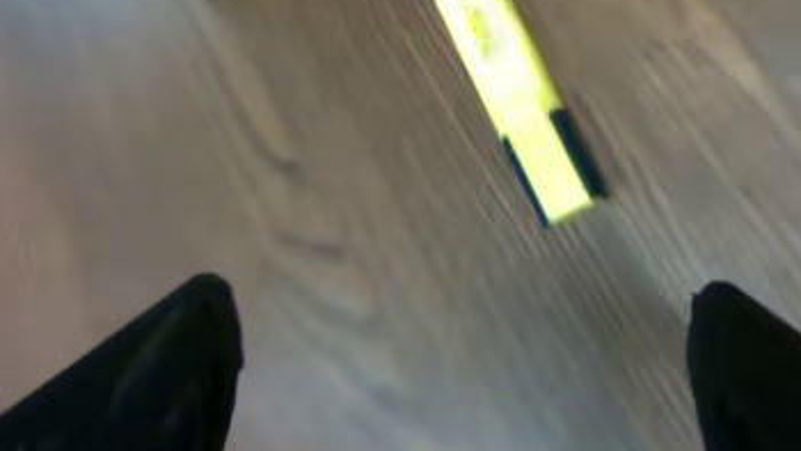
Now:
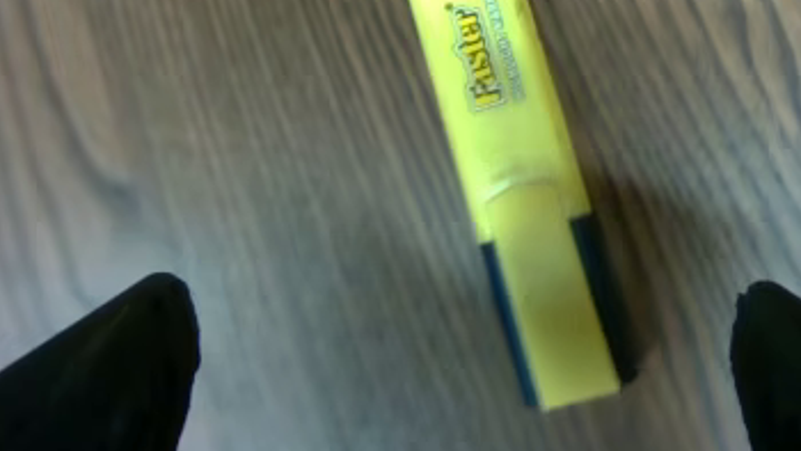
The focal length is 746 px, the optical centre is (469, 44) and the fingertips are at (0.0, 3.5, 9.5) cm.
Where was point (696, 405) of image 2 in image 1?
[648, 209]
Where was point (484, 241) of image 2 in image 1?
[502, 138]
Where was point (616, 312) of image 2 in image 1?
[588, 163]
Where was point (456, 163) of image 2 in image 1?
[480, 96]
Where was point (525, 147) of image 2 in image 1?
[518, 77]
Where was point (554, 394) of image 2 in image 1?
[555, 213]
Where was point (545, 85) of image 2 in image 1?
[525, 39]
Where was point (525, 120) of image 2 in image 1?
[515, 61]
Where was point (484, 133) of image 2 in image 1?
[492, 74]
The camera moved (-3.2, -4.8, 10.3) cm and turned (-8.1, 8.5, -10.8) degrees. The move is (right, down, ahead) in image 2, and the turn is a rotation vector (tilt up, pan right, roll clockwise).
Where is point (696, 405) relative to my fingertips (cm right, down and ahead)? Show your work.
In image 1: (648, 209)
Lens distortion: small
With the camera's turn undone = (648, 209) rotated by (8.1, -8.5, 10.8) degrees = (509, 118)
Disparity in y = 118 - 405 = -287 px
Pixels from centre = 118 - 44 = 74 px
Depth = (focal length * move down - pixels from centre * move ahead) / disparity = (746 * (-4.8) - 74 * 10.3) / (-287) = (-3580.8 - 762.2) / (-287) = -4343 / (-287) = 15.1 cm
Right of the camera = (x - centre x) * depth / focal length = (696 - 469) * 15.1 / 746 = 4.6 cm
Down from the camera = (y - centre y) * depth / focal length = (405 - 44) * 15.1 / 746 = 7.3 cm
From the fingertips = (right, down, depth) - fingertips = (4.6, 7.3, 15.1) - (0.0, 3.5, 9.5) = (4.6, 3.8, 5.6) cm
Between the fingers? no
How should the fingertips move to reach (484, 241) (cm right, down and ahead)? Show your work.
In image 1: (502, 138)
Lens distortion: small
With the camera's turn undone = (502, 138) rotated by (8.1, -8.5, 10.8) degrees = (383, 27)
Disparity in y = 27 - 241 = -214 px
Pixels from centre = 27 - 44 = -17 px
Depth = (focal length * move down - pixels from centre * move ahead) / disparity = (746 * (-4.8) - (-17) * 10.3) / (-214) = (-3580.8 - (-175.1)) / (-214) = -3405.7 / (-214) = 15.9 cm
Right of the camera = (x - centre x) * depth / focal length = (484 - 469) * 15.9 / 746 = 0.3 cm
Down from the camera = (y - centre y) * depth / focal length = (241 - 44) * 15.9 / 746 = 4.2 cm
From the fingertips = (right, down, depth) - fingertips = (0.3, 4.2, 15.9) - (0.0, 3.5, 9.5) = (0.3, 0.7, 6.4) cm
Between the fingers? no
